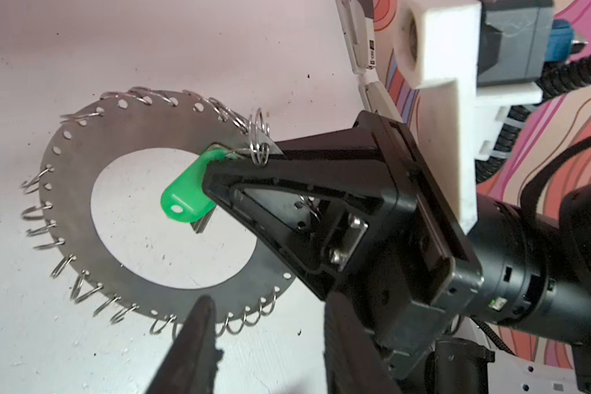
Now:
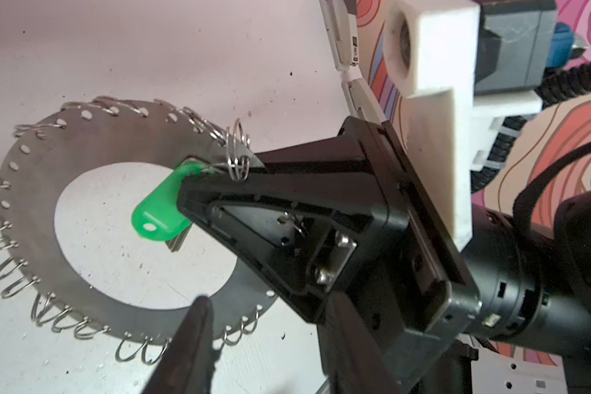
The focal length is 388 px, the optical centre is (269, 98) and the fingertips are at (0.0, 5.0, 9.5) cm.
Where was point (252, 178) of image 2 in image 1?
[271, 163]
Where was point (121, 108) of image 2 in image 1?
[154, 98]
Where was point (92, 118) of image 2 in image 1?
[127, 107]
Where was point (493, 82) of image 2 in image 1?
[495, 74]
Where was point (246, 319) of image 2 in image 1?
[264, 301]
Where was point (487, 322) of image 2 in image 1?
[494, 305]
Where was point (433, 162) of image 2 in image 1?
[440, 150]
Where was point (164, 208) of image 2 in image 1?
[191, 191]
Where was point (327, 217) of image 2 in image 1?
[340, 199]
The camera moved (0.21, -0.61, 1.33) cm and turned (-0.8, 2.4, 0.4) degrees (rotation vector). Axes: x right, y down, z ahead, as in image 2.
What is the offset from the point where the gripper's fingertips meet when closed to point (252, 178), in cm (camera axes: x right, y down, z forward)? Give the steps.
Match in image 1: (271, 163)
Lens distortion: small
Corrected for the turn = (271, 163) rotated by (0.8, -2.4, -0.4) degrees = (255, 158)
Shift in y = 158 - 178 = -20 px
Pixels from centre = 158 - 98 = 60 px
Depth = (focal length × move down - pixels from centre × move ahead) / shift = (388 × (-0.61) - 60 × 1.33) / (-20) = (-236.68 - 79.8) / (-20) = -316.48 / (-20) = 15.8 cm
Right of the camera ≈ -0.7 cm
Down from the camera ≈ 3.0 cm
Offset = (right, down, depth) - fingertips = (-0.7, 3.0, 15.8) - (0.0, 5.0, 9.5) = (-0.7, -2.0, 6.3) cm
Between the fingers? no
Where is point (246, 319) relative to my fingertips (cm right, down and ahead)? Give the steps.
Match in image 1: (264, 301)
Lens distortion: small
Corrected for the turn = (264, 301) rotated by (0.8, -2.4, -0.4) degrees = (249, 295)
Shift in y = 295 - 319 = -24 px
Pixels from centre = 295 - 98 = 197 px
Depth = (focal length × move down - pixels from centre × move ahead) / shift = (388 × (-0.61) - 197 × 1.33) / (-24) = (-236.68 - 262.01) / (-24) = -498.69 / (-24) = 20.8 cm
Right of the camera ≈ -1.3 cm
Down from the camera ≈ 11.1 cm
Offset = (right, down, depth) - fingertips = (-1.3, 11.1, 20.8) - (0.0, 5.0, 9.5) = (-1.3, 6.1, 11.3) cm
Between the fingers? no
